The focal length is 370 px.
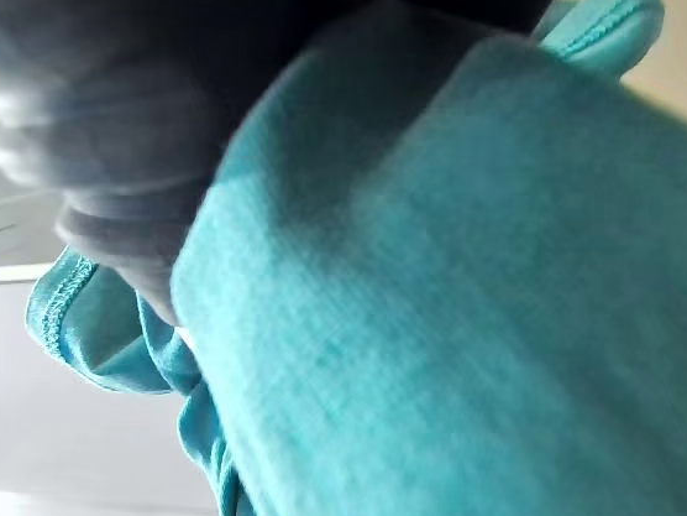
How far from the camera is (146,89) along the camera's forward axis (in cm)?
4.8

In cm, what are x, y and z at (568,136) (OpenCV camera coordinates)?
(2.7, -1.4, 4.5)

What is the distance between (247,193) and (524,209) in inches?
1.50

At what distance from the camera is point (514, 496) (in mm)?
43

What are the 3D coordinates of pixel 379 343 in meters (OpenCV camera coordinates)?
(0.005, 0.011, 0.050)

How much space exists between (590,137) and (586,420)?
3.4 cm

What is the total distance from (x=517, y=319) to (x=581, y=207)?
16mm

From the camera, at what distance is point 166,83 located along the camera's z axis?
48mm

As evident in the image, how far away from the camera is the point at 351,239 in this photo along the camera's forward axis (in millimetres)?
53

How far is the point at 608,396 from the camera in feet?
0.150

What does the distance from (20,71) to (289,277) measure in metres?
0.038

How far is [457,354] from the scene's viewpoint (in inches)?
1.92

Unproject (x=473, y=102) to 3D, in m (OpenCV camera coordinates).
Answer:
(0.016, -0.020, 0.048)

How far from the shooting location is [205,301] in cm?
6.2

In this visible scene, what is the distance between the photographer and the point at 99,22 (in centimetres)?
3.4

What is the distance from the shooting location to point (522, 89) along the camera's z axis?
4.5 cm

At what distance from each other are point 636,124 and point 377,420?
4.6 cm
